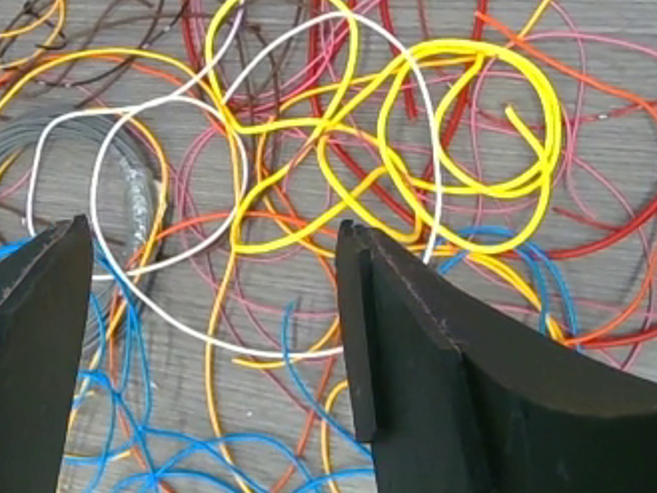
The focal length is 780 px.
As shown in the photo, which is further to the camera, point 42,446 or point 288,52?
point 288,52

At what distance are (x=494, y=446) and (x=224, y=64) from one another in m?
0.303

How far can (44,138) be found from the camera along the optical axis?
0.359 meters

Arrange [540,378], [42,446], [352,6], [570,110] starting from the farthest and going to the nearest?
[352,6], [570,110], [42,446], [540,378]

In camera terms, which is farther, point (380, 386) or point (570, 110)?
point (570, 110)

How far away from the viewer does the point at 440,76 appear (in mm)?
331

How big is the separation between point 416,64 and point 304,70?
0.050 m

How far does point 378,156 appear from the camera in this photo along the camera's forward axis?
0.333 meters

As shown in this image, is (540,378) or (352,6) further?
(352,6)

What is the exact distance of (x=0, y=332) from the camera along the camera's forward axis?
92mm

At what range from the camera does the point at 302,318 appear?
1.110 feet

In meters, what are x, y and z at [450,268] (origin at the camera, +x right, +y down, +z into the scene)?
(0.048, 0.008, 0.327)

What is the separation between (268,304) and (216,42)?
12.3 cm

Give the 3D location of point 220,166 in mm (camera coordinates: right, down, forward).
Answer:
(-49, -36, 351)

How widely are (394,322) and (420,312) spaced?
0.013 metres

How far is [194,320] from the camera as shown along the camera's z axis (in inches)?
13.67

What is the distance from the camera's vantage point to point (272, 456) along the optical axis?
33.6 centimetres

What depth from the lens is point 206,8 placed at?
0.359 metres

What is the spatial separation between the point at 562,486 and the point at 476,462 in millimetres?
20

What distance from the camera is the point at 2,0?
1.260 feet

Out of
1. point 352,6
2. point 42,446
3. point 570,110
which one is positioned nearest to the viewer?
point 42,446

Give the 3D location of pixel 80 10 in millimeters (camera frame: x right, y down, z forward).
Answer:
(-125, -119, 373)
